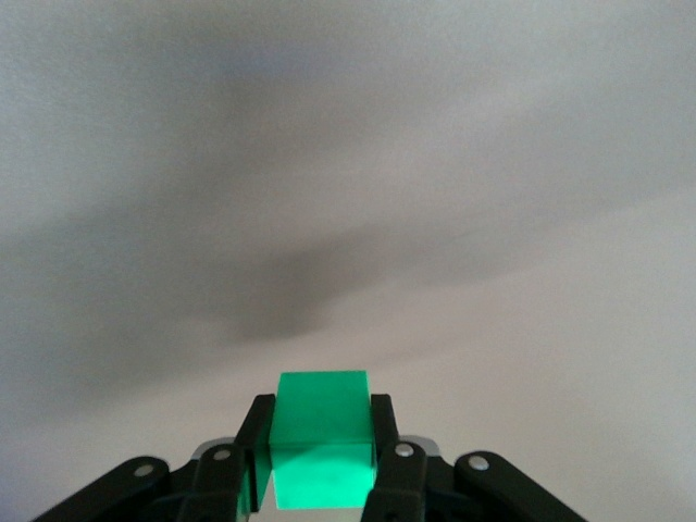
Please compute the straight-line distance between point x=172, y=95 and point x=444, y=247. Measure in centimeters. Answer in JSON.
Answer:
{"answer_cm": 15.1}
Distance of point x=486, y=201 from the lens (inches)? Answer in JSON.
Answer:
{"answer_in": 8.5}
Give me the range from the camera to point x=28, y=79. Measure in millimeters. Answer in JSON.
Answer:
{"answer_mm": 170}
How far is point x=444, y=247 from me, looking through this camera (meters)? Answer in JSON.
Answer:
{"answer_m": 0.229}
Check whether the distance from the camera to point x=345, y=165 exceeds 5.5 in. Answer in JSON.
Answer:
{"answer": true}
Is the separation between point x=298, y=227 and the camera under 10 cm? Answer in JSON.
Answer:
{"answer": false}
